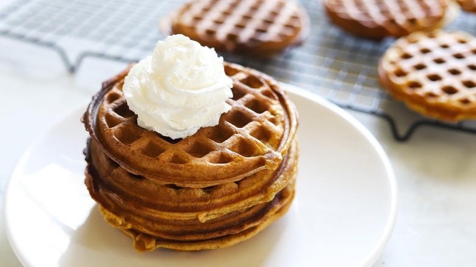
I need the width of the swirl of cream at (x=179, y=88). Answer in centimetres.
4.9

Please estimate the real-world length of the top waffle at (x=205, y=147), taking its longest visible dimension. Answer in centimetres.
9.8

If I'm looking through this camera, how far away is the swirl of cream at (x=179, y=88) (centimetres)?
37.9

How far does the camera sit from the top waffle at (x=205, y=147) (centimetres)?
38.4

